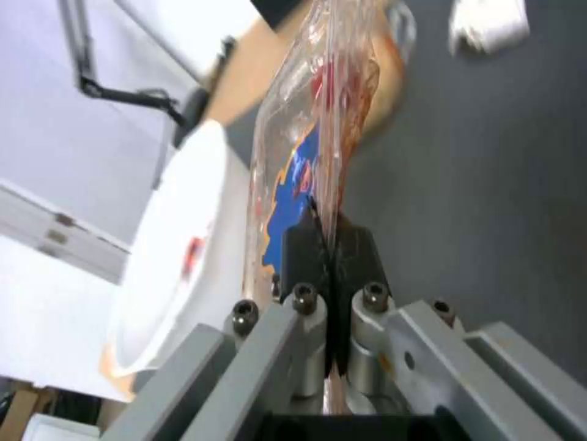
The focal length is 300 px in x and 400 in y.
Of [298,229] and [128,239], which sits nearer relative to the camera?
[298,229]

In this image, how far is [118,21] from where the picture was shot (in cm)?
85.0

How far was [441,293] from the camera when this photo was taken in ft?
0.637

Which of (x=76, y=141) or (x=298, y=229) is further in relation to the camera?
(x=76, y=141)

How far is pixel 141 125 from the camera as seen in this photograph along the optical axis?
117.7 centimetres

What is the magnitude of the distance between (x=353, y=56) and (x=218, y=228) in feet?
0.588

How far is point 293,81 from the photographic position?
16.0 centimetres

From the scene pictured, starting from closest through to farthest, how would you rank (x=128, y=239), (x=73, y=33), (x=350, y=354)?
(x=350, y=354), (x=73, y=33), (x=128, y=239)

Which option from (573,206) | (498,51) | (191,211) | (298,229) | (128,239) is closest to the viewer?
(298,229)

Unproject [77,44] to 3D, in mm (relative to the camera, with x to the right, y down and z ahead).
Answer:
(-507, -312, 694)

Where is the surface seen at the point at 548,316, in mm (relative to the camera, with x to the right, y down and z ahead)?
(134, 37, 154)

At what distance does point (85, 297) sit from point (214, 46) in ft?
2.267

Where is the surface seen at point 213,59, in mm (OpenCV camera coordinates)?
(-249, -378, 926)

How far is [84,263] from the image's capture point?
0.896m

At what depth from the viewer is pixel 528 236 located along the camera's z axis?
172mm

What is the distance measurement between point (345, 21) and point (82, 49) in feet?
2.686

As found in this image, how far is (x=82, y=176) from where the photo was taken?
3.259ft

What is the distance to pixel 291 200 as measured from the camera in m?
0.152

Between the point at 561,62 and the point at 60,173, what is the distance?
46.86 inches

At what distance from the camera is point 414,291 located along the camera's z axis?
20.8 centimetres

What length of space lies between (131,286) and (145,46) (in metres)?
0.719

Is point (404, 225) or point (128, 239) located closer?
point (404, 225)
